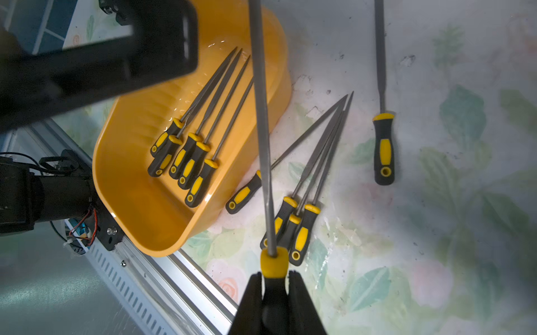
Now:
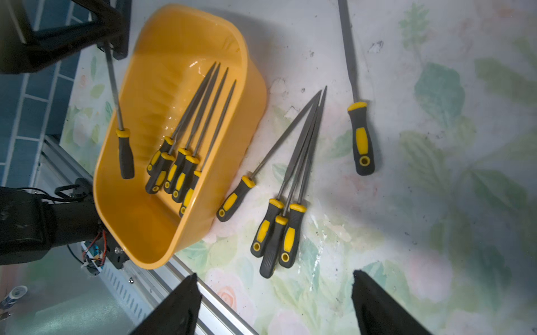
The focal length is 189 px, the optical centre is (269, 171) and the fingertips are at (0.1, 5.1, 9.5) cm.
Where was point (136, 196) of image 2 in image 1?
[137, 177]
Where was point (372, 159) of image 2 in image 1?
[392, 170]
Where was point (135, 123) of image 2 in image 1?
[142, 99]
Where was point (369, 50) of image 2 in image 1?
[400, 62]
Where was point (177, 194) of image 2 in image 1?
[184, 180]
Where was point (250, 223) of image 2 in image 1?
[260, 218]
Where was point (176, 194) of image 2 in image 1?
[183, 181]
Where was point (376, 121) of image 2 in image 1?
[399, 134]
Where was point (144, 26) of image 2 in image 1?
out of view
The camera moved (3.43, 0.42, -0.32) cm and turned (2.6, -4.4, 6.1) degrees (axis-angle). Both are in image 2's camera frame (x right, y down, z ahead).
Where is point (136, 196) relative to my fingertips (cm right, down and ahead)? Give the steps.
Match in image 1: (137, 177)
Lens distortion: small
With the camera's turn undone = (137, 177) rotated by (-2.6, 4.4, -6.1) degrees = (159, 198)
Parallax in x = 159 - 136 = 23 px
Pixels from centre = 159 - 269 = -110 px
Depth = (focal length * move right - pixels from centre * move ahead) / parallax = (189 * 3.43 - (-110) * (-0.32)) / 23 = (648.27 - 35.2) / 23 = 613.07 / 23 = 26.7 cm
Right of the camera ≈ -18.8 cm
Down from the camera ≈ 3.3 cm
From the fingertips = (right, down, depth) - fingertips = (-18.8, 3.3, 26.7) - (0.1, 5.1, 9.5) = (-18.9, -1.8, 17.2) cm
Between the fingers? no
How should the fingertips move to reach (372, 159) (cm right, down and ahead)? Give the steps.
Match in image 1: (392, 170)
Lens distortion: small
With the camera's turn undone = (392, 170) rotated by (-2.6, 4.4, -6.1) degrees = (413, 164)
Parallax in x = 413 - 372 = 41 px
Pixels from centre = 413 - 269 = 144 px
Depth = (focal length * move right - pixels from centre * move ahead) / parallax = (189 * 3.43 - 144 * (-0.32)) / 41 = (648.27 - (-46.08)) / 41 = 694.35 / 41 = 16.9 cm
Right of the camera = (x - centre x) * depth / focal length = (372 - 269) * 16.9 / 189 = 9.2 cm
Down from the camera = (y - centre y) * depth / focal length = (159 - 171) * 16.9 / 189 = -1.1 cm
From the fingertips = (right, down, depth) - fingertips = (9.2, -1.1, 16.9) - (0.1, 5.1, 9.5) = (9.1, -6.2, 7.4) cm
Between the fingers? no
